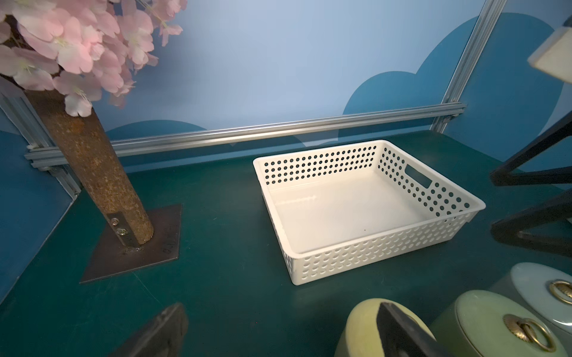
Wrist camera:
Operator: Teleop check — nudging the hand 64 centimetres forward, would it still be short of the white perforated basket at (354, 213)? Write 1 for yes and 0 for no.
Robot: 0
Operator: Teleop check — nudging the hand 9.5 centimetres forward, would it still be short of the metal base plate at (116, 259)? Write 1 for yes and 0 for no.
Robot: 1
Operator: sideways move needed to align with the white perforated basket?
Robot: Best guess: 14.5 centimetres to the right.
Operator: does the gripper need to shift left to line up with the metal base plate
Write 1 for yes and 0 for no.
Robot: 1
